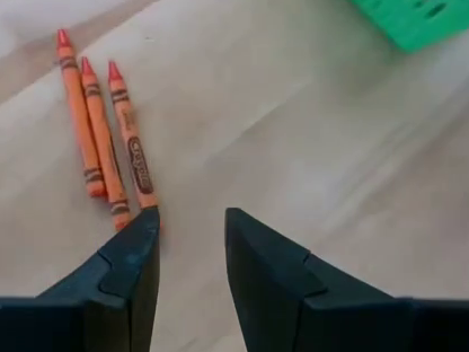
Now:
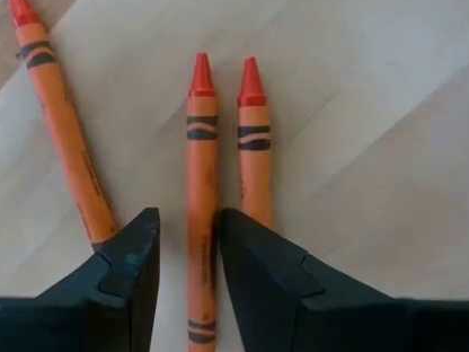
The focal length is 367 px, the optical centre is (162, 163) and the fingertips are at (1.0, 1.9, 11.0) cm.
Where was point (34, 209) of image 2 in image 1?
[42, 152]
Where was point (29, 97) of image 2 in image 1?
[59, 86]
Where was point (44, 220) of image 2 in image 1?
[46, 159]
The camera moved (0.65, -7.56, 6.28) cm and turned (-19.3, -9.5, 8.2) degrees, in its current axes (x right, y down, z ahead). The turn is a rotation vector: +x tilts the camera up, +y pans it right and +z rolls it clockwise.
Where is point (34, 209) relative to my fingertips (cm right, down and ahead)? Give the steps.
Same point in image 1: (42, 152)
Lens distortion: small
With the camera's turn undone = (42, 152) rotated by (19.3, 9.5, -8.2) degrees = (92, 39)
Disparity in y = 39 - 209 = -170 px
Pixels from centre = 39 - 163 = -124 px
Depth = (focal length * move down - pixels from centre * move ahead) / disparity = (367 * (-7.56) - (-124) * 6.28) / (-170) = (-2774.52 - (-778.72)) / (-170) = -1995.8 / (-170) = 11.7 cm
Right of the camera = (x - centre x) * depth / focal length = (34 - 162) * 11.7 / 367 = -4.1 cm
Down from the camera = (y - centre y) * depth / focal length = (209 - 163) * 11.7 / 367 = 1.5 cm
Offset = (right, down, depth) - fingertips = (-4.1, 1.5, 11.7) - (1.0, 1.9, 11.0) = (-5.1, -0.4, 0.7) cm
Is that point where the fingertips would close? no
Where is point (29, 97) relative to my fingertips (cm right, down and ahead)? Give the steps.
Same point in image 1: (59, 86)
Lens distortion: small
With the camera's turn undone = (59, 86) rotated by (19.3, 9.5, -8.2) degrees = (93, -39)
Disparity in y = -39 - 97 = -136 px
Pixels from centre = -39 - 163 = -202 px
Depth = (focal length * move down - pixels from centre * move ahead) / disparity = (367 * (-7.56) - (-202) * 6.28) / (-136) = (-2774.52 - (-1268.56)) / (-136) = -1505.96 / (-136) = 11.1 cm
Right of the camera = (x - centre x) * depth / focal length = (29 - 162) * 11.1 / 367 = -4.0 cm
Down from the camera = (y - centre y) * depth / focal length = (97 - 163) * 11.1 / 367 = -2.0 cm
Offset = (right, down, depth) - fingertips = (-4.0, -2.0, 11.1) - (1.0, 1.9, 11.0) = (-5.0, -3.9, 0.1) cm
Is that point where the fingertips would close? no
